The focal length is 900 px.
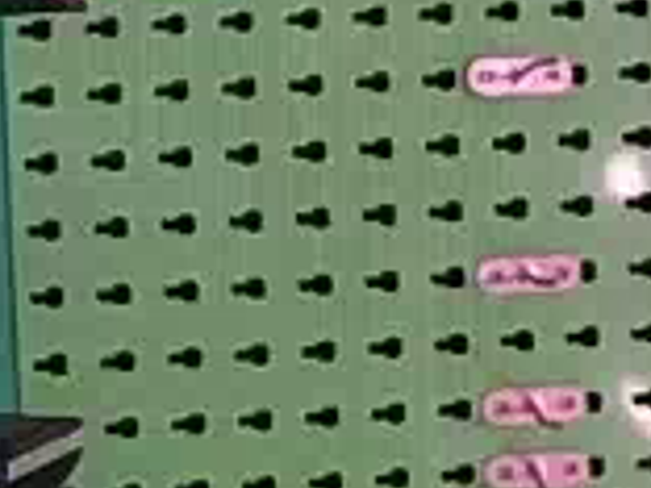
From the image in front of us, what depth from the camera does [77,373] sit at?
0.736 metres

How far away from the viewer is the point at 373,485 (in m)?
0.717

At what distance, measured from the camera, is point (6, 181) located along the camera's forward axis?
736mm

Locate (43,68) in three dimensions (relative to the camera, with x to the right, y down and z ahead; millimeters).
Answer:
(-213, -136, 728)

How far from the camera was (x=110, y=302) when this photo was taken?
74.5 cm

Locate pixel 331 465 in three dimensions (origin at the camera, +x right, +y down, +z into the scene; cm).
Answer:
(0.8, 17.3, 71.9)

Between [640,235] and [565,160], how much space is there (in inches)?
3.33

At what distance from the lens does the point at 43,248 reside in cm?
73.4

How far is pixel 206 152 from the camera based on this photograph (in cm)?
71.7

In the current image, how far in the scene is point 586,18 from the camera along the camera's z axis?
681mm

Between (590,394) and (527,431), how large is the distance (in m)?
0.066

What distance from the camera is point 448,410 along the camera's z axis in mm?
723

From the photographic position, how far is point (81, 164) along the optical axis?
72.8 centimetres

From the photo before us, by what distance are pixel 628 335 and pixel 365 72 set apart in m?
0.293

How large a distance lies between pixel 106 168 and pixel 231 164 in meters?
0.103

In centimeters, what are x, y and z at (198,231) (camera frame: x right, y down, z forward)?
(-9.5, -1.0, 72.1)

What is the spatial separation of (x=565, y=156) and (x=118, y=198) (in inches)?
13.70

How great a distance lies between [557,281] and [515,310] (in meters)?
0.040
